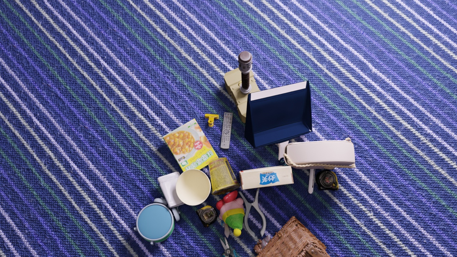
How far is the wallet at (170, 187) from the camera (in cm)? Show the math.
Edge pixels: (167, 174), (178, 206)
Actual size ≈ 11.5 cm
Size in pixels = √((178 - 167)² + (206 - 174)²) = 34 px
Focal length ≈ 330 px
Distance from the camera = focal length × actual size / size in pixels = 330 × 11.5 / 34 = 111.6 cm
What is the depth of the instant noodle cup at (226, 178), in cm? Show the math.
Edge pixels: (215, 159), (227, 192)
Actual size ≈ 11.9 cm
Size in pixels = √((227 - 215)² + (192 - 159)²) = 35 px
Distance from the camera = focal length × actual size / size in pixels = 330 × 11.9 / 35 = 112.2 cm
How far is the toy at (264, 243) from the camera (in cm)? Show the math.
Edge pixels: (270, 234), (254, 252)
Actual size ≈ 7.8 cm
Size in pixels = √((270 - 254)² + (252 - 234)²) = 24 px
Distance from the camera = focal length × actual size / size in pixels = 330 × 7.8 / 24 = 107.2 cm
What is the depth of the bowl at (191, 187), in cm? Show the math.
Edge pixels: (193, 169), (193, 205)
Actual size ≈ 12.4 cm
Size in pixels = 205 - 169 = 36 px
Distance from the camera = focal length × actual size / size in pixels = 330 × 12.4 / 36 = 113.7 cm
